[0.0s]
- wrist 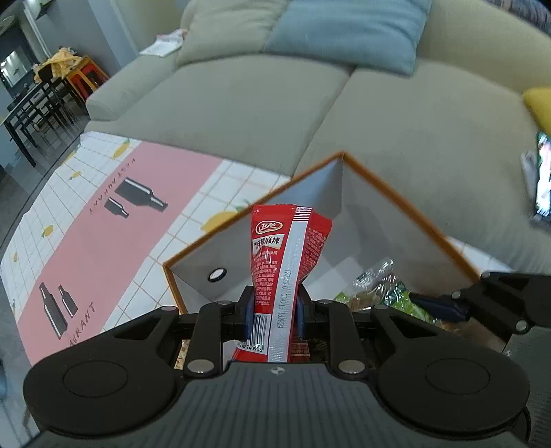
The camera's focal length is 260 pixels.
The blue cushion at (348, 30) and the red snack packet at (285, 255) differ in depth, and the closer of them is the red snack packet.
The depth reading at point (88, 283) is 365 mm.
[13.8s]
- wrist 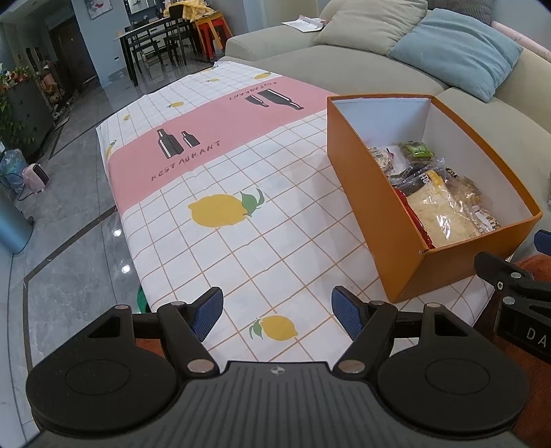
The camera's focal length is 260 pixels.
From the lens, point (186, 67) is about 2565 mm away.
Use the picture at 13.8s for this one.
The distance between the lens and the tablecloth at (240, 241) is 354 mm.
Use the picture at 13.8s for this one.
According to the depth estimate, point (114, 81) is 3071 mm from the camera.
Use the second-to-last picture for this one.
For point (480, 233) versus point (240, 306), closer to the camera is point (240, 306).
